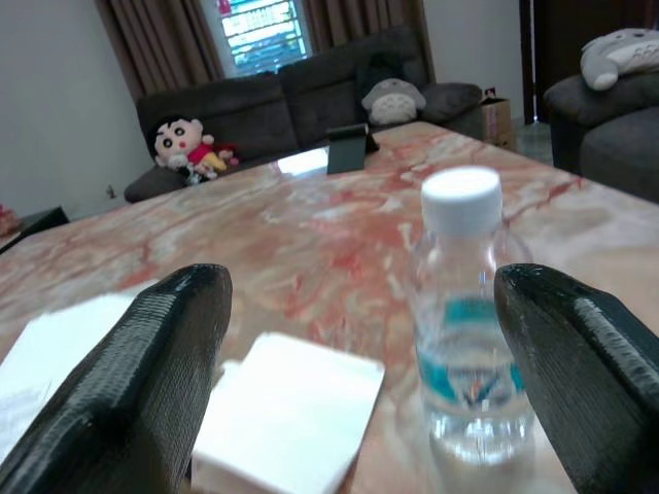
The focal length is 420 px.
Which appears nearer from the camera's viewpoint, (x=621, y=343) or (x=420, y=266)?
(x=621, y=343)

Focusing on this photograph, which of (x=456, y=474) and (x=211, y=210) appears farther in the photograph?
(x=211, y=210)

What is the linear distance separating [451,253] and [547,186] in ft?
1.154

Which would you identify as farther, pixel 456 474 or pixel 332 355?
pixel 332 355

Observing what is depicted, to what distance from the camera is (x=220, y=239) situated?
0.551 meters

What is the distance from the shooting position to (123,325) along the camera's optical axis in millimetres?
67

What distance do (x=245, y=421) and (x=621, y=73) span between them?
1.662 m

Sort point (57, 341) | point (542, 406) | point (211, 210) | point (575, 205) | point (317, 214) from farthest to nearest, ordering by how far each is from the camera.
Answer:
1. point (211, 210)
2. point (317, 214)
3. point (575, 205)
4. point (57, 341)
5. point (542, 406)

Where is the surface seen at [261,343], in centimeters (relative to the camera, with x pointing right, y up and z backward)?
(-4.8, -6.5, -28.6)

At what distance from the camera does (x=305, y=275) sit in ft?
1.322

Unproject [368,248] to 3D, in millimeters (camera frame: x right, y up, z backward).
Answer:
(37, 0, -420)

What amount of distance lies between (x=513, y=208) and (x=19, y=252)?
32.89 inches

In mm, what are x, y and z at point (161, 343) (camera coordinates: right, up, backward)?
(-26, -14, -64)

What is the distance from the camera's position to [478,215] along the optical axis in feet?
0.494

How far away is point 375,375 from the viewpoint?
260 millimetres

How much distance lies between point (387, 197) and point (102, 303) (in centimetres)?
34.0

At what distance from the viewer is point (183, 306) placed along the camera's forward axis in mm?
73

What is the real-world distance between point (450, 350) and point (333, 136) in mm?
588

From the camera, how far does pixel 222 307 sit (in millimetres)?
100

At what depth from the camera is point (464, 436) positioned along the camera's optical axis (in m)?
0.194

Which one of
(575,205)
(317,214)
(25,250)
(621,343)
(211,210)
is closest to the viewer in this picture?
(621,343)

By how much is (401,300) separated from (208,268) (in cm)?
25.2

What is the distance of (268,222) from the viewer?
561 millimetres
